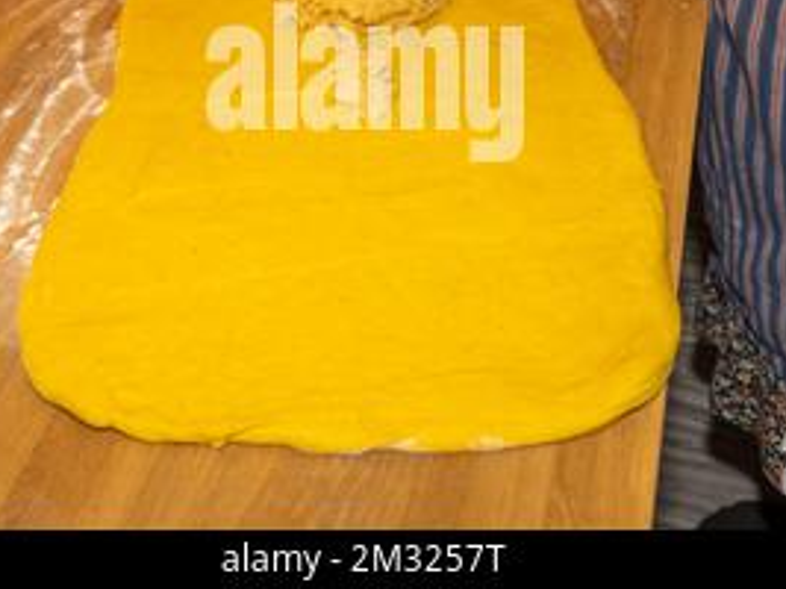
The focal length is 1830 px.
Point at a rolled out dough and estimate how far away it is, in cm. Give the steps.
Location: (351, 213)
Opposite edges: (51, 225), (657, 195)
Apparent size = √((657 - 51)² + (225 - 195)²) = 607 px
Physical size ≈ 43.7 cm
Distance from the camera = focal length × physical size / apparent size = 1830 × 43.7 / 607 = 131.7 cm
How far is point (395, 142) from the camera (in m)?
1.412
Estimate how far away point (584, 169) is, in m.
1.368
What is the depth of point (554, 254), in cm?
130.7
